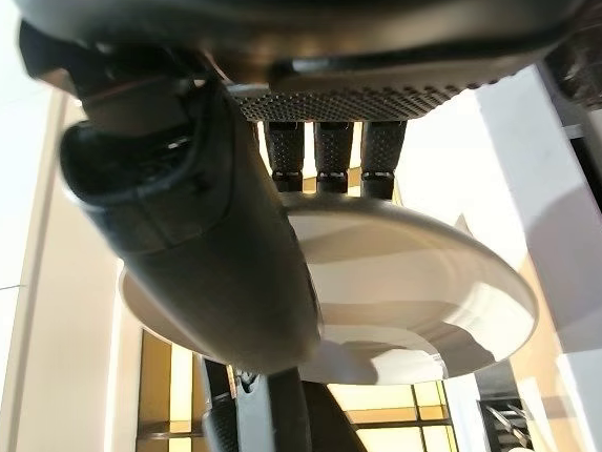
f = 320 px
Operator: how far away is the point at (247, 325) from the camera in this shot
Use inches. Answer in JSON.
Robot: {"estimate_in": 2.7}
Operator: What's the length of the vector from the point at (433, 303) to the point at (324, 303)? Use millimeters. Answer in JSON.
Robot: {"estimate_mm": 45}
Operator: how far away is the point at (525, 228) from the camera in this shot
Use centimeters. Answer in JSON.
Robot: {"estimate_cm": 18.9}
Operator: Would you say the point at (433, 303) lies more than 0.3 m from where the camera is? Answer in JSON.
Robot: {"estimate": false}
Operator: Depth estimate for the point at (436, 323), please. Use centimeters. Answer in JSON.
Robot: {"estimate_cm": 14.2}
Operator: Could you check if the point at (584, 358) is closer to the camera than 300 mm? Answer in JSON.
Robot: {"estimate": true}
